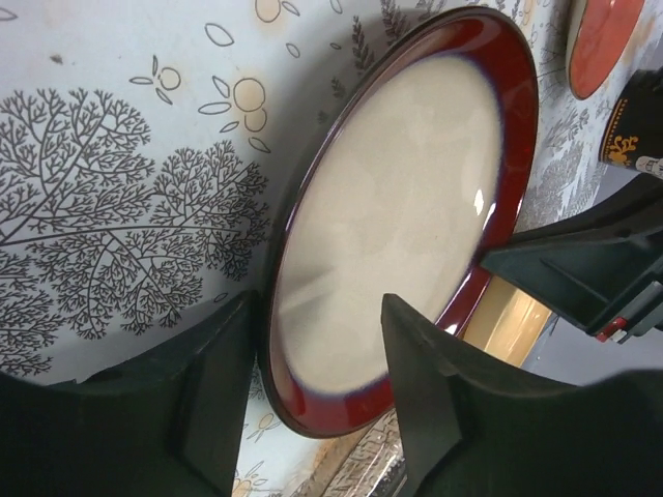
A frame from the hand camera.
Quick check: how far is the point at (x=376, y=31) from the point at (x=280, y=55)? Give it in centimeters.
4.4 centimeters

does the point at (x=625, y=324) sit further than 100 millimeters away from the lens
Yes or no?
yes

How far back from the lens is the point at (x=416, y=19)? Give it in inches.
6.1 inches

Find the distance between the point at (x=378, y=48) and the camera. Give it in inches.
5.8 inches

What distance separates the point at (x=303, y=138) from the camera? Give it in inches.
5.5 inches

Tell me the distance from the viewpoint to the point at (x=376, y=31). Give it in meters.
0.144 meters

